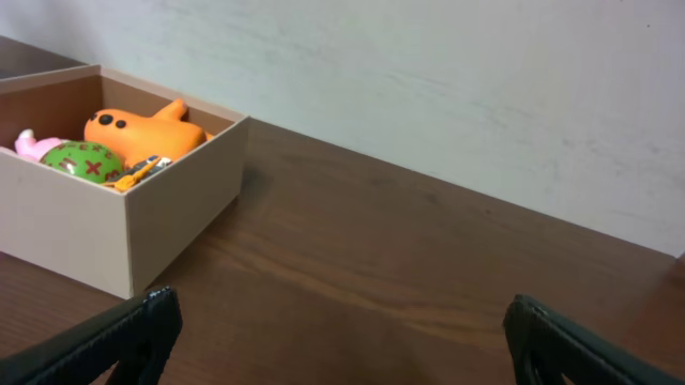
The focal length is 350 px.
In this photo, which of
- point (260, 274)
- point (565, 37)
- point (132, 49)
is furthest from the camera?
point (132, 49)

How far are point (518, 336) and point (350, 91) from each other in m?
0.533

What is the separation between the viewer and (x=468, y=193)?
0.599 m

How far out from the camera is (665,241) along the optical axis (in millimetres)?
598

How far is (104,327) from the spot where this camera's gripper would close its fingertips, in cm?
5.4

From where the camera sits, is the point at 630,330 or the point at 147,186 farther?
the point at 630,330

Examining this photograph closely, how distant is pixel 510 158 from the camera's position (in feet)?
1.910

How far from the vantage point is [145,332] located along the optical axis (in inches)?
3.24

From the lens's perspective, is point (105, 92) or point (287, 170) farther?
point (287, 170)

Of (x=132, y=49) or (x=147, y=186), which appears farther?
(x=132, y=49)

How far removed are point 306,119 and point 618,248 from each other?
0.571m

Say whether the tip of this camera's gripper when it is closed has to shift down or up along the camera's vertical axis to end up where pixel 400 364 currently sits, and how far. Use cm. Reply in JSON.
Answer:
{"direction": "down", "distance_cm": 10.5}

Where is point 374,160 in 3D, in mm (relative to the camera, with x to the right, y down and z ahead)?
(61, -53, 611)

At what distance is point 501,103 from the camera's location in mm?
544

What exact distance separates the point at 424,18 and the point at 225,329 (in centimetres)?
48.6

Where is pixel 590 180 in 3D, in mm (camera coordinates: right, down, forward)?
(419, -18, 574)

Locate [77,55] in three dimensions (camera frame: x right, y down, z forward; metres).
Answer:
(-0.490, -0.255, 0.643)

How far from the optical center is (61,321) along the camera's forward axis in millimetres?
236

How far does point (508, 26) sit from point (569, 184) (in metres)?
0.283

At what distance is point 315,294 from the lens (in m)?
0.318

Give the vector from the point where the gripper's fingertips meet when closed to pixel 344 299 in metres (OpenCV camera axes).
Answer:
(0.005, 0.066, 0.227)

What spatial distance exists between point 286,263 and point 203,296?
0.275 feet

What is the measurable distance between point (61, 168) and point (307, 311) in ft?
0.748

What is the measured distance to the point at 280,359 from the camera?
256 mm

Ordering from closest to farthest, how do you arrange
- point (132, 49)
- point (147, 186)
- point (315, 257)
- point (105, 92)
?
1. point (147, 186)
2. point (315, 257)
3. point (105, 92)
4. point (132, 49)

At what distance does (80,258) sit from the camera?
24.6 centimetres

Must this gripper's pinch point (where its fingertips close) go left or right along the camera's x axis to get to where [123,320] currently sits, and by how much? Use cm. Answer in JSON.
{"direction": "left", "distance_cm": 4.8}
